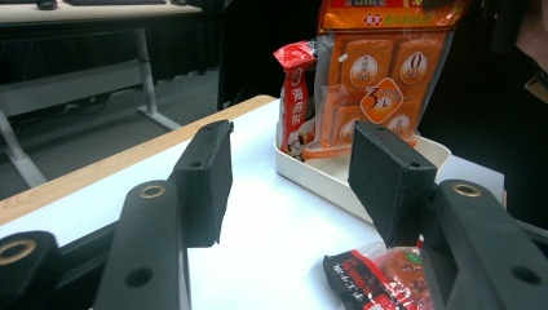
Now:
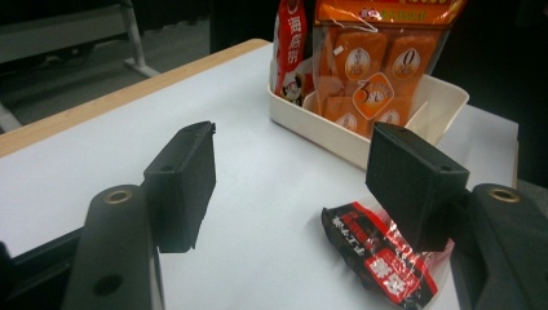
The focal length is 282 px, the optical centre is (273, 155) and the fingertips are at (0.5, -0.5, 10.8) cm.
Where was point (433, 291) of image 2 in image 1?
out of view
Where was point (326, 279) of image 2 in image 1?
out of view
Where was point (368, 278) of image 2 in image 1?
out of view
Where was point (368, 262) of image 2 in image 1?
[367, 307]
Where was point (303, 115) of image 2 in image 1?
[305, 169]
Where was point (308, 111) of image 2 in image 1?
[309, 166]
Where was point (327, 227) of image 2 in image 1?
[329, 274]
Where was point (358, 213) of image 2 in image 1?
[357, 261]
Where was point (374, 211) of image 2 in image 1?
[371, 258]
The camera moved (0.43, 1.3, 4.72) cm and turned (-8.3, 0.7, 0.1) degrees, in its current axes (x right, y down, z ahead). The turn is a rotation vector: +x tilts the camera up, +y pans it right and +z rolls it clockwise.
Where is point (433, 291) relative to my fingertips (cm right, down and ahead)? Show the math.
Same point in image 1: out of view, so can't triangulate
Estimated depth: about 24.4 cm
Right of the camera: about 14.0 cm
Down from the camera: about 11.9 cm
From the fingertips = (right, down, depth) - fingertips = (14.0, 11.9, 24.4) - (0.5, -0.5, 10.8) = (13.5, 12.4, 13.6) cm
Would the fingertips close on that exact spot? no
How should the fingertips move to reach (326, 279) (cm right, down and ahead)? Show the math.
Same point in image 1: out of view, so can't triangulate
Estimated depth: about 25.4 cm
Right of the camera = (x - centre x) * depth / focal length = (326 - 273) * 25.4 / 282 = 4.8 cm
Down from the camera = (y - centre y) * depth / focal length = (279 - 155) * 25.4 / 282 = 11.2 cm
From the fingertips = (right, down, depth) - fingertips = (4.8, 11.2, 25.4) - (0.5, -0.5, 10.8) = (4.3, 11.7, 14.6) cm
Would the fingertips close on that exact spot? no
